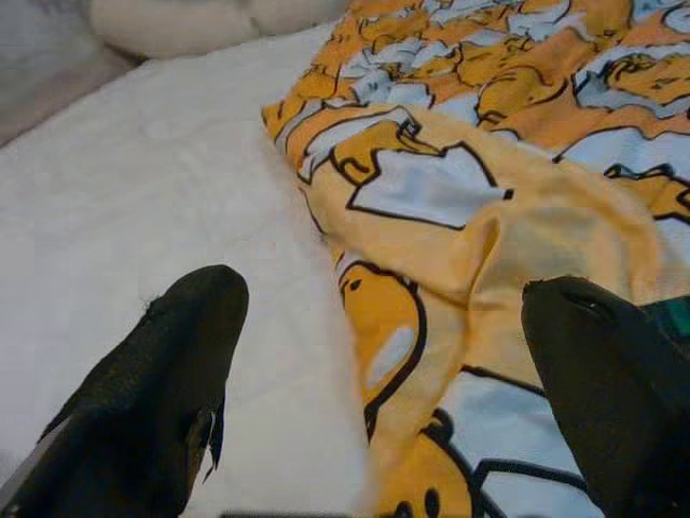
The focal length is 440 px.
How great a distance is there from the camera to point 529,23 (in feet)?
2.463

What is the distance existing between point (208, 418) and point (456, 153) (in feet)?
1.150

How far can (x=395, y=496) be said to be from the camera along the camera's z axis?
21.8cm

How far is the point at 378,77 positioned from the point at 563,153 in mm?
384

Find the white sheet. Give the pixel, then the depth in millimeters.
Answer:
[141,227], 558 millimeters

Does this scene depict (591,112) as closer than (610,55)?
Yes

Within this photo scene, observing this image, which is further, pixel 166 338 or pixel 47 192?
pixel 47 192

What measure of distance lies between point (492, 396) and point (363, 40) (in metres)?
0.855

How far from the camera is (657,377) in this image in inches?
2.44

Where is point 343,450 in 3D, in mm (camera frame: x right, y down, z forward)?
(-2, 117, 277)

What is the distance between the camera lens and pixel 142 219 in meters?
0.572

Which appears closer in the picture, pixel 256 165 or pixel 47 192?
pixel 256 165

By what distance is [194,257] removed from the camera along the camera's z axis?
1.560 ft

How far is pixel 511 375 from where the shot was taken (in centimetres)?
23.5

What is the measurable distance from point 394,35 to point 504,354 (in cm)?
82.1

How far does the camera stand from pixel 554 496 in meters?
0.202

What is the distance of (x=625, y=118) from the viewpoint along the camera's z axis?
17.66 inches

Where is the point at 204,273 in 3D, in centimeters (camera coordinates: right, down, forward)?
(-3.1, 0.2, 9.5)
